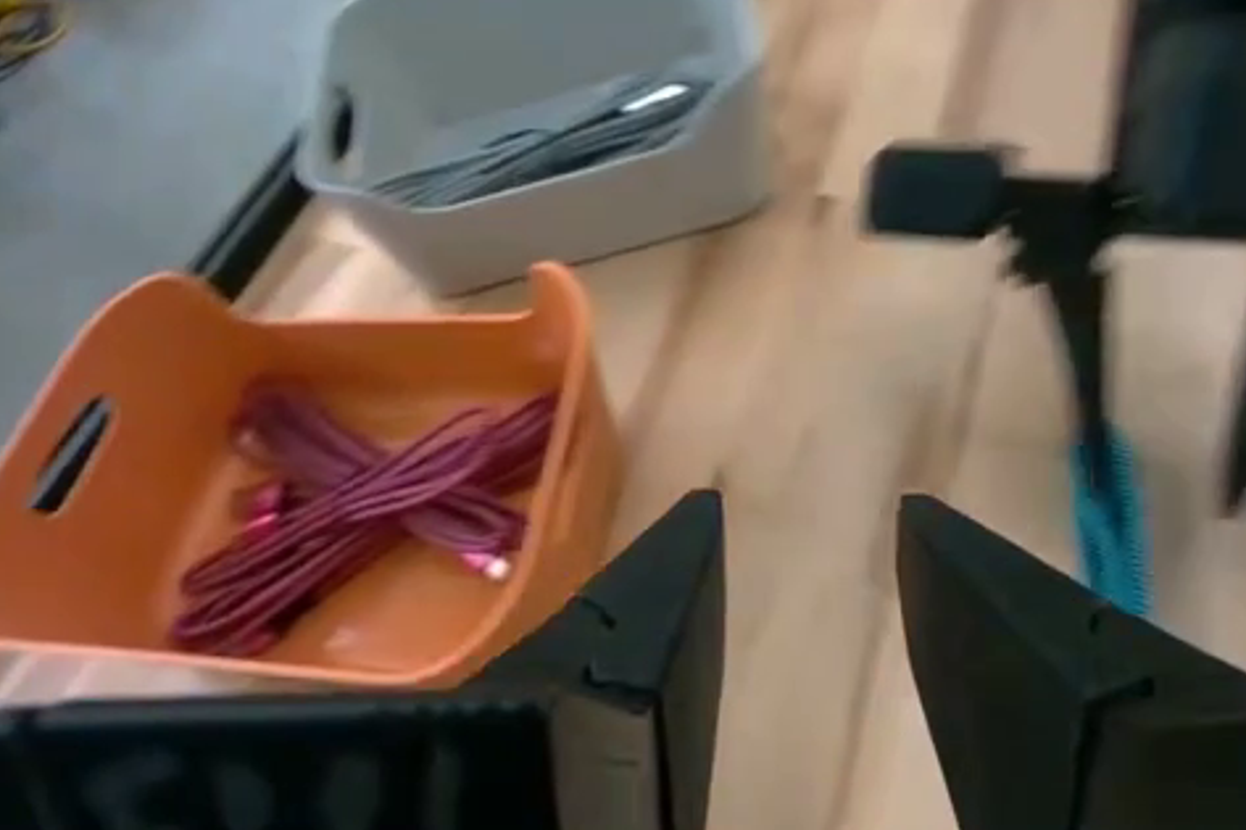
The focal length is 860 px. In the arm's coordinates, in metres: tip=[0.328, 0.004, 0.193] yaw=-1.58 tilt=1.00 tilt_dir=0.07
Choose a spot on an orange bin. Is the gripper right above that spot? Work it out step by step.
Orange bin: pixel (56, 581)
Where the gripper would land: (855, 810)
Gap right in the image ≈ -0.273 m
Gap up in the image ≈ 0.072 m
Image right, in the arm's axes = (cos(yaw), sin(yaw)) = (cos(-1.58), sin(-1.58)) = (-0.009, -1.000)
Image up, in the arm's axes = (-sin(yaw), cos(yaw)) = (1.000, -0.009)
Move = gap right × image right + gap up × image up = -0.273 × (-0.009, -1.000) + 0.072 × (1.000, -0.009) = (0.074, 0.272) m
New position = tip + move = (0.328, 0.004) + (0.074, 0.272) = (0.402, 0.276) m
Length of the move = √(0.074² + 0.272²) = 0.282 m
Lined up (within 0.02 m)? 0.282 ≥ 0.02, so no
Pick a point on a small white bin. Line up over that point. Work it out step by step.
Small white bin: pixel (478, 43)
Where the gripper would land: (855, 810)
Gap right in the image ≈ -0.160 m
Gap up in the image ≈ 0.348 m
Image right, in the arm's axes = (cos(yaw), sin(yaw)) = (cos(-1.58), sin(-1.58)) = (-0.009, -1.000)
Image up, in the arm's axes = (-sin(yaw), cos(yaw)) = (1.000, -0.009)
Move = gap right × image right + gap up × image up = -0.160 × (-0.009, -1.000) + 0.348 × (1.000, -0.009) = (0.349, 0.157) m
New position = tip + move = (0.328, 0.004) + (0.349, 0.157) = (0.677, 0.161) m
Length of the move = √(0.349² + 0.157²) = 0.383 m
Lined up already (within 0.02 m)? 0.383 ≥ 0.02, so no
